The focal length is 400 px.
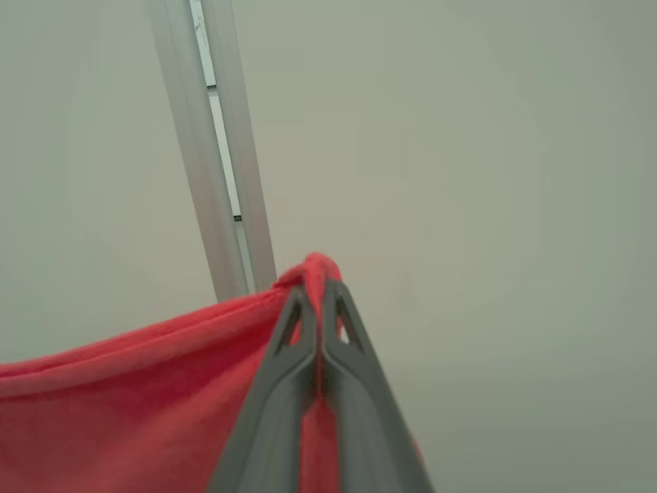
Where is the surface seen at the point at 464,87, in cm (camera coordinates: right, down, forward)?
(12.6, -14.9, 39.1)

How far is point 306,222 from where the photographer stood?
1.464 feet

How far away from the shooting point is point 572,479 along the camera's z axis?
519 millimetres

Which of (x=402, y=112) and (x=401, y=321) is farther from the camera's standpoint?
(x=401, y=321)

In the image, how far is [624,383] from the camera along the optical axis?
0.47 metres

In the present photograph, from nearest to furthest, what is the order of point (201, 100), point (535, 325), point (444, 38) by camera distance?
1. point (444, 38)
2. point (201, 100)
3. point (535, 325)

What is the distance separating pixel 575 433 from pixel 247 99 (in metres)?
0.55

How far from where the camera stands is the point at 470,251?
1.438 feet

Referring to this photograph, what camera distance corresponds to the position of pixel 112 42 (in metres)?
0.40

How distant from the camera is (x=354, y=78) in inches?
15.66

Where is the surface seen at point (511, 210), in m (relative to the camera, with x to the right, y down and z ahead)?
(0.184, -0.036, 0.422)

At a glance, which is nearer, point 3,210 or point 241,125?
point 241,125

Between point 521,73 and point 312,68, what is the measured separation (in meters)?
0.19

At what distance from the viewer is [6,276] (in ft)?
1.61

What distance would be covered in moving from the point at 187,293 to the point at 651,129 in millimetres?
506

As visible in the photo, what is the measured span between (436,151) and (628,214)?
0.656 ft

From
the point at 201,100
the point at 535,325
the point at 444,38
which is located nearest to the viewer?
the point at 444,38

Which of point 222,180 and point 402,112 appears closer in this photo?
point 402,112

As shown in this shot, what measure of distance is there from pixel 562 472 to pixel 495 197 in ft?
1.23

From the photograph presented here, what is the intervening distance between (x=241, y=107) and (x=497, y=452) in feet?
1.70

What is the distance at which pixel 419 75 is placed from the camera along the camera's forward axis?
1.285 feet

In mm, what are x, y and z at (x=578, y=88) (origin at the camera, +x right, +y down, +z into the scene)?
(227, -144, 382)

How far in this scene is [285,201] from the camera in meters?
0.44
